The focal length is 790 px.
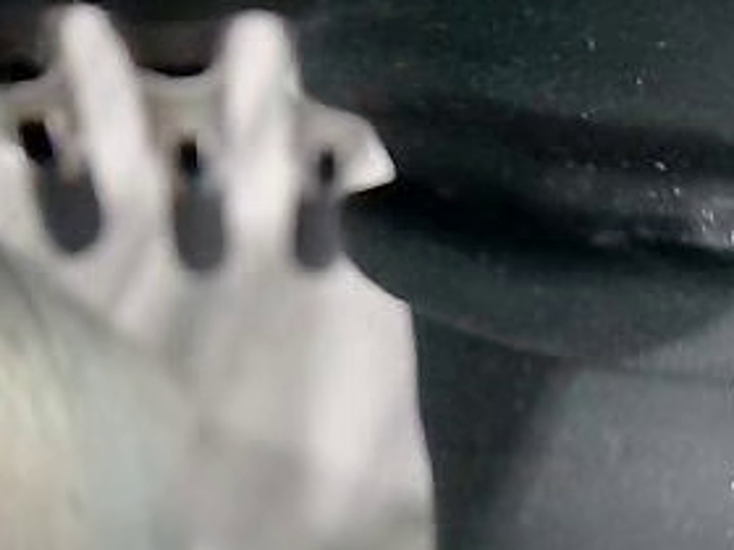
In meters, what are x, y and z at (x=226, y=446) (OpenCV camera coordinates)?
(-0.088, 0.110, 0.499)

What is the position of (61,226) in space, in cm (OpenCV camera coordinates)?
(-7.3, -1.2, 18.9)

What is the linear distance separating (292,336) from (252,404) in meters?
0.05

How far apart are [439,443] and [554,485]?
1.4 cm

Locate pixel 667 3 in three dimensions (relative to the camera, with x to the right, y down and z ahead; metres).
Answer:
(0.019, -0.017, 0.061)

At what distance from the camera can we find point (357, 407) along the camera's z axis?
1.758 ft

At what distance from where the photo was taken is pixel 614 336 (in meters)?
0.07

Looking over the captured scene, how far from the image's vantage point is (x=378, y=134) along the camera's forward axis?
0.244 ft

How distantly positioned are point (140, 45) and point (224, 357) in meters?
0.40

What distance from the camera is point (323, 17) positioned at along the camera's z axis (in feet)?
0.24

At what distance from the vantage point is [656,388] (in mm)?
66

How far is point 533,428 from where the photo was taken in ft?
0.23

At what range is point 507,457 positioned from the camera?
72 mm

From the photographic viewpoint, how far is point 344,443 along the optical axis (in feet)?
1.73

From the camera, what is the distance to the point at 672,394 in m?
0.07
